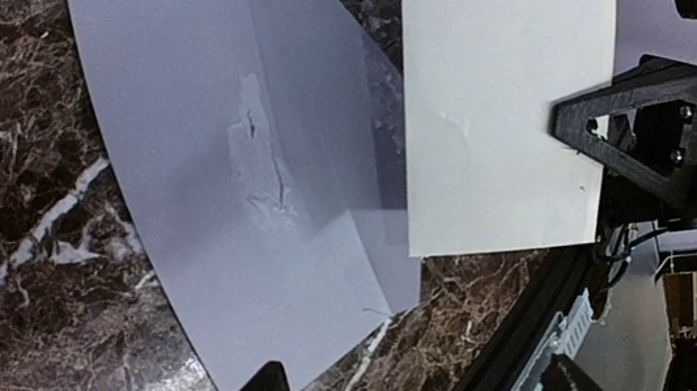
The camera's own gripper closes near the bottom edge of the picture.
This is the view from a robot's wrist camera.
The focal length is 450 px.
What is the depth gap between the gripper fingertips and the sheet @ (x=504, y=41), along the approach direction only in metres? Reply in plain English. 0.112m ahead.
What distance separates the grey paper envelope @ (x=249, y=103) from the camera in metres? Reply in plain English. Somewhere near 0.209m.
what in-plane offset gets the end effector aligned with the sheet @ (x=504, y=41) in the wrist cam view
Use metres. Reply in plain English. 0.035m right and 0.054m up should do it.
need to line up on the grey paper envelope, how much each way
Use metres. Reply in plain English. Correction is 0.080m left and 0.020m up.
